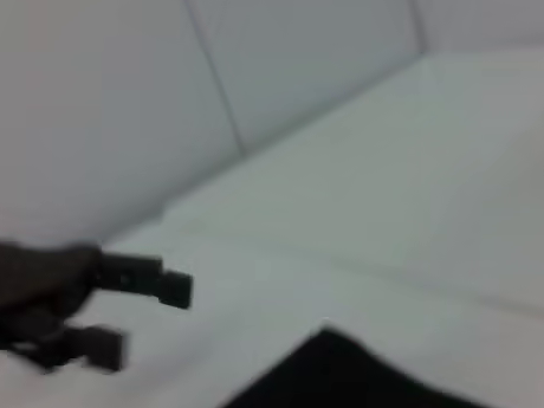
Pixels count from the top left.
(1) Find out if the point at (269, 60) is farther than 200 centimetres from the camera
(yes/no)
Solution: no
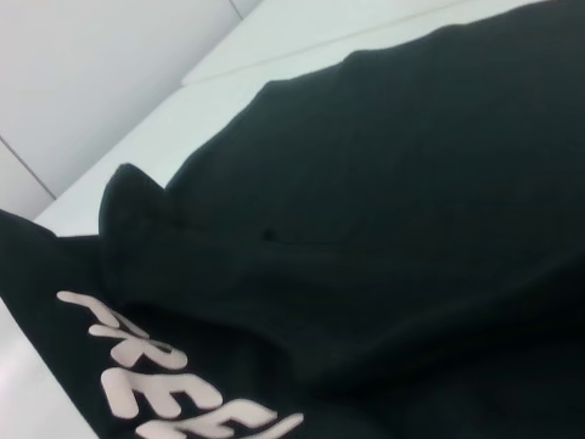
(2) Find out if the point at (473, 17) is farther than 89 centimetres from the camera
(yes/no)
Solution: no
